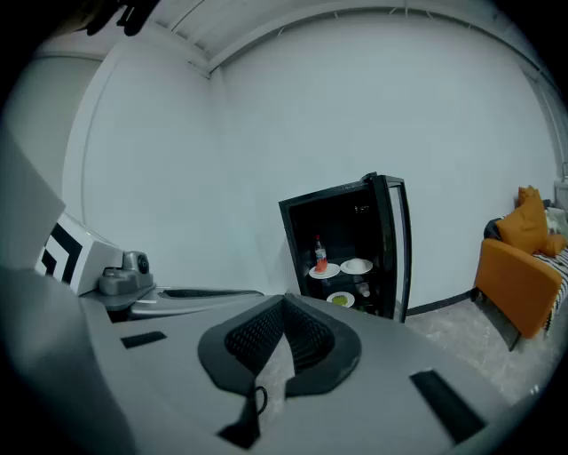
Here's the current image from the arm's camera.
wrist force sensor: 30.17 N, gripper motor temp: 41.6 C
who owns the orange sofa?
can't tell from the photo

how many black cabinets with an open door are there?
just one

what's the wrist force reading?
30.17 N

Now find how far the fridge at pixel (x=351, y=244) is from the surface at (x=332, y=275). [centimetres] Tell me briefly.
Looks like 27.1cm.

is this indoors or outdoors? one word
Indoors

